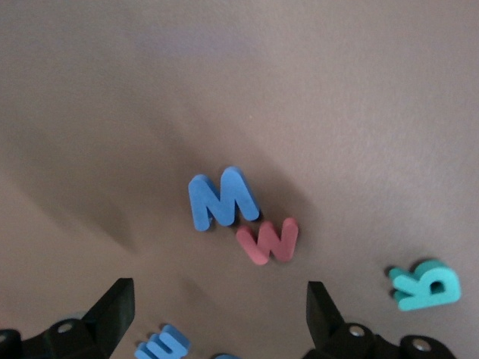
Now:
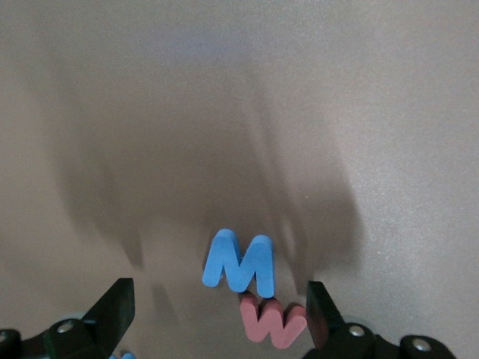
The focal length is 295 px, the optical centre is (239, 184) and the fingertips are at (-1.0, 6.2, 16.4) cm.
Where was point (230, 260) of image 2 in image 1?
[210, 199]
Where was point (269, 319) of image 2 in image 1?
[265, 239]
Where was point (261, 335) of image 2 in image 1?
[265, 257]
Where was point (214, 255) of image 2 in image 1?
[195, 201]
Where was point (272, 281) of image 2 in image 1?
[253, 202]
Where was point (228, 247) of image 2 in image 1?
[203, 188]
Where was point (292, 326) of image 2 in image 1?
[288, 236]
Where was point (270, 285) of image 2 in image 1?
[252, 206]
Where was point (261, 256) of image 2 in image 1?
[234, 183]
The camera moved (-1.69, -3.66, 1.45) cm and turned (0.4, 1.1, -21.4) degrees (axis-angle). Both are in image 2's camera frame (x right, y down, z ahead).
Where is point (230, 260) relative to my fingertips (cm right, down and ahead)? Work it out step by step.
Match in image 1: (210, 199)
Lens distortion: small
Corrected for the turn = (210, 199) rotated by (-0.4, -1.1, 21.4) degrees = (201, 188)
Parallax in y = 188 − 260 = -72 px
Pixels from centre = 188 − 184 = 4 px
Depth = (focal length × move down − pixels from centre × move ahead) / parallax = (295 × (-3.66) − 4 × 1.45) / (-72) = (-1079.7 − 5.8) / (-72) = -1085.5 / (-72) = 15.1 cm
Right of the camera = (x − centre x) × depth / focal length = (230 − 239) × 15.1 / 295 = -0.5 cm
Down from the camera = (y − centre y) × depth / focal length = (260 − 184) × 15.1 / 295 = 3.9 cm
Offset = (right, down, depth) − fingertips = (-0.5, 3.9, 15.1) − (-1.0, 6.2, 16.4) = (0.5, -2.3, -1.3) cm
If I closed now, would that point be between the fingertips? no
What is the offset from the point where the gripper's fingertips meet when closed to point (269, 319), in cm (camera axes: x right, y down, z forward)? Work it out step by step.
Match in image 1: (265, 239)
Lens distortion: small
Corrected for the turn = (265, 239) rotated by (-0.4, -1.1, 21.4) degrees = (237, 246)
Parallax in y = 246 − 319 = -73 px
Pixels from centre = 246 − 184 = 62 px
Depth = (focal length × move down − pixels from centre × move ahead) / parallax = (295 × (-3.66) − 62 × 1.45) / (-73) = (-1079.7 − 89.9) / (-73) = -1169.6 / (-73) = 16.0 cm
Right of the camera = (x − centre x) × depth / focal length = (269 − 239) × 16.0 / 295 = 1.6 cm
Down from the camera = (y − centre y) × depth / focal length = (319 − 184) × 16.0 / 295 = 7.3 cm
Offset = (right, down, depth) − fingertips = (1.6, 7.3, 16.0) − (-1.0, 6.2, 16.4) = (2.6, 1.1, -0.4) cm
If I closed now, would that point be between the fingertips? maybe
